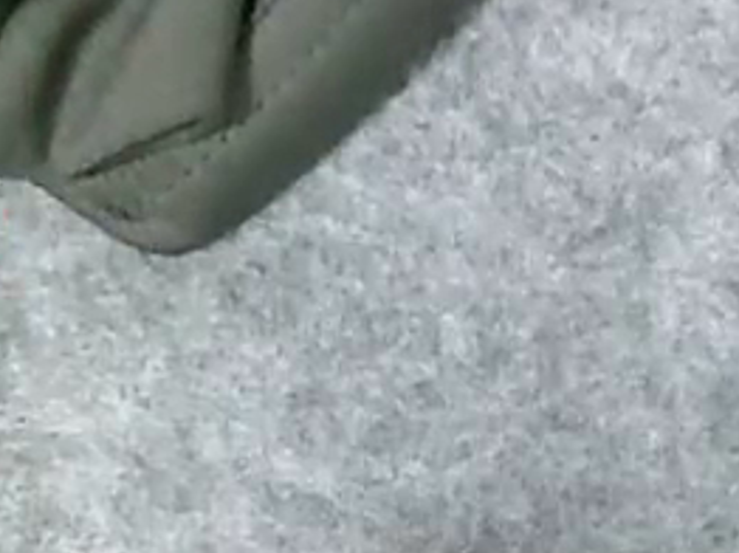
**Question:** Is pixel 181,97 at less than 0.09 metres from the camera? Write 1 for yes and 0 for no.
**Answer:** 0

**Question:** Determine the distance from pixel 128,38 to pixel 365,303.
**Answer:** 0.037 metres

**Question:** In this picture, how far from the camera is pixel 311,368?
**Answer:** 0.142 metres

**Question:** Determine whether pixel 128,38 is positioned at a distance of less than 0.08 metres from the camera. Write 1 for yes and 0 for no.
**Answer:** 0

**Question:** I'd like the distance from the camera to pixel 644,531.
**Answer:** 0.135 metres

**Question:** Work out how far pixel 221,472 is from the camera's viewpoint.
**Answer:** 0.140 metres

